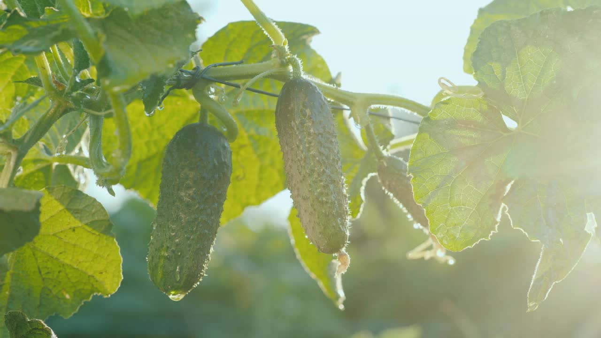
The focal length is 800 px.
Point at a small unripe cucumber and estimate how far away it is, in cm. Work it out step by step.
Pixel: (188, 207)
Endpoints: (171, 297), (205, 124)
Span in the image = √((205 - 171)² + (297 - 124)²) = 176 px
Real span ≈ 8.9 cm
Distance from the camera = focal length × real span / span in the image = 800 × 8.9 / 176 = 40.5 cm
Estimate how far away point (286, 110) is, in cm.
41.4
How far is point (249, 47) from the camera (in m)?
0.53
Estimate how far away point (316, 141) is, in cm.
40.4
